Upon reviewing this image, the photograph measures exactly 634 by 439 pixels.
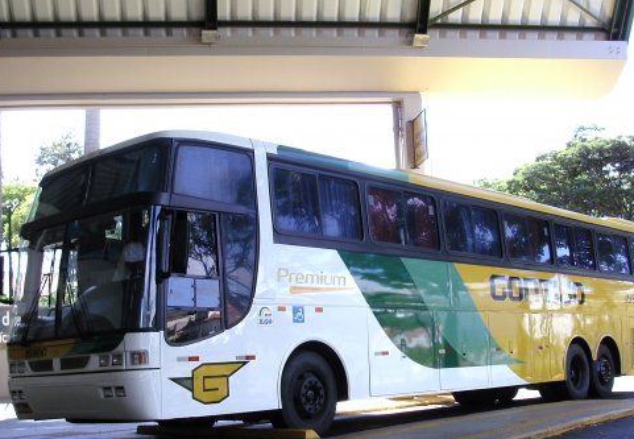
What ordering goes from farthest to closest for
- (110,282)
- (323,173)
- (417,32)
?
(417,32)
(323,173)
(110,282)

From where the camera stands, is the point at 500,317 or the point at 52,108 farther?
the point at 52,108

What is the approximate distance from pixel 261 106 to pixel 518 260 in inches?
301

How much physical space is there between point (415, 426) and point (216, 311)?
333cm

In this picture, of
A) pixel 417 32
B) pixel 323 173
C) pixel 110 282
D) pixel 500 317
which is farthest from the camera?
pixel 417 32

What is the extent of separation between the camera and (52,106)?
17.1 m

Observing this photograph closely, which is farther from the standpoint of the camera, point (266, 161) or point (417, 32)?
point (417, 32)

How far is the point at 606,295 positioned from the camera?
15.1 meters

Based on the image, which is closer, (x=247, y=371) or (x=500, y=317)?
(x=247, y=371)

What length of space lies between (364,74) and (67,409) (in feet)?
34.8

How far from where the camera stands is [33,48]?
48.1 ft

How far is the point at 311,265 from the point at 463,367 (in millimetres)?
3570

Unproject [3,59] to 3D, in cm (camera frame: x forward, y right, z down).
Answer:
(1463, -608, -309)

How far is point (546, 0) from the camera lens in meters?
15.8

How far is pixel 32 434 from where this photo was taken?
34.6 ft

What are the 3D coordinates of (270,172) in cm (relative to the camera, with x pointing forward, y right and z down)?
(901, -55, -57)

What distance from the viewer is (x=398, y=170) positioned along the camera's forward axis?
36.2 ft

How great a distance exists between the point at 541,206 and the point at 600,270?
248 centimetres

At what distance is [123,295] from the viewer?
297 inches

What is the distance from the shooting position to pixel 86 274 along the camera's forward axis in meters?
8.03

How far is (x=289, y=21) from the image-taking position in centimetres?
1521

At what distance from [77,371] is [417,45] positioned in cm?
1035

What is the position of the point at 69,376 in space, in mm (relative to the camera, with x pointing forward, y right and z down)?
(7753, -2575, 1631)
